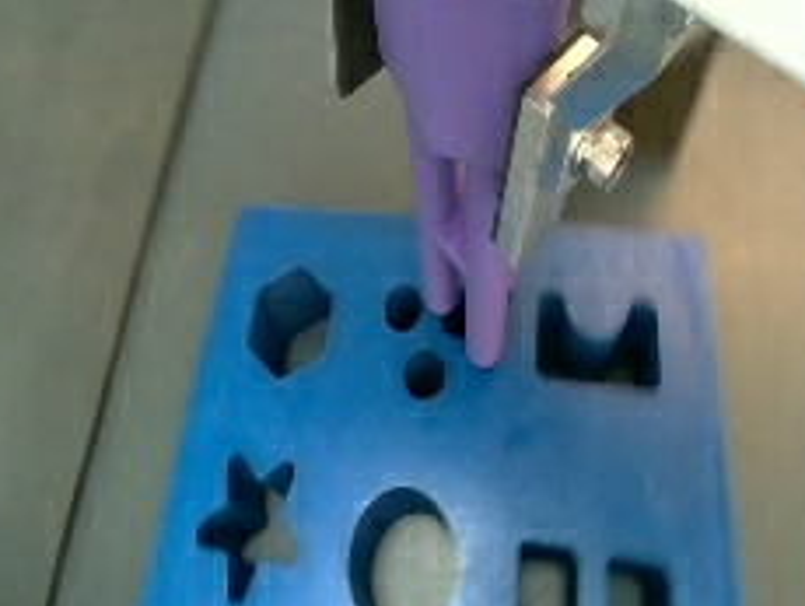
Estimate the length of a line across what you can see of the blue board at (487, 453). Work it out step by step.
Physical size ≈ 22.8 cm
Opposite edges: (180, 453), (722, 453)
Size in pixels = 722 − 180 = 542 px
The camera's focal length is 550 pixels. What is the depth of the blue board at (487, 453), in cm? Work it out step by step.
Distance from the camera = focal length × physical size / size in pixels = 550 × 22.8 / 542 = 23.1 cm
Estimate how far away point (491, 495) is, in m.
0.220
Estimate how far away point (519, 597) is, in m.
0.244
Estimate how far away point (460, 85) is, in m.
0.130
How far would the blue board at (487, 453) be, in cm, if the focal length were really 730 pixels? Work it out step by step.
Distance from the camera = focal length × physical size / size in pixels = 730 × 22.8 / 542 = 30.7 cm
